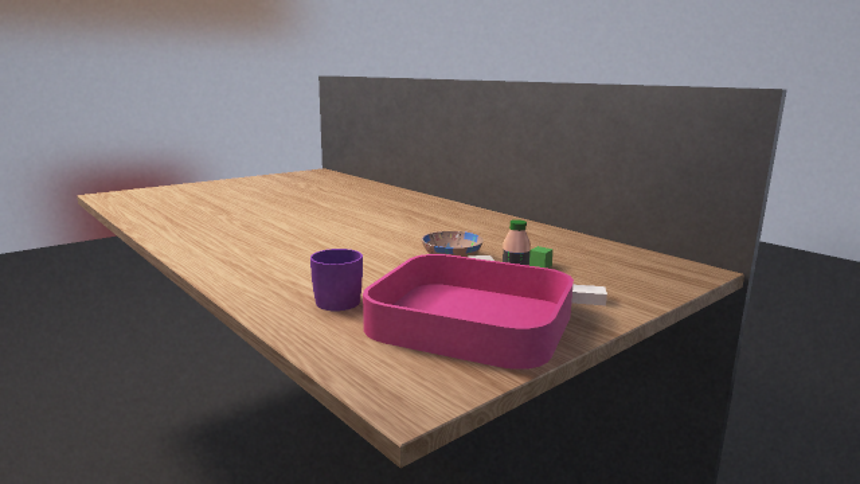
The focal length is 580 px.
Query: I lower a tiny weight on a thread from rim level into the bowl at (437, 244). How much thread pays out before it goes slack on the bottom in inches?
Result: 1.6 inches
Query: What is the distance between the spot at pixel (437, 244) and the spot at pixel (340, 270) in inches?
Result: 14.9 inches
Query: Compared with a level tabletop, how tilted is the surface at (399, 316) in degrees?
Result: 89°
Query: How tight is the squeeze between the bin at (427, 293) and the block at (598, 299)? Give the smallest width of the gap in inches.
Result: 0.4 inches
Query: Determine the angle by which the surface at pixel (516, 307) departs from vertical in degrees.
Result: 90°
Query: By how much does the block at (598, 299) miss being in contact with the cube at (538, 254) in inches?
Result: 5.4 inches
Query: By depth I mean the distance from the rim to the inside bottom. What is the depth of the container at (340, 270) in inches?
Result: 3.1 inches
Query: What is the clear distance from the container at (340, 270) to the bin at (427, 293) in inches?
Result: 1.7 inches
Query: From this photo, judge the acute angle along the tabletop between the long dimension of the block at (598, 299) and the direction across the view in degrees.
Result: 10°
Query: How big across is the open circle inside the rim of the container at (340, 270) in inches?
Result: 3.2 inches
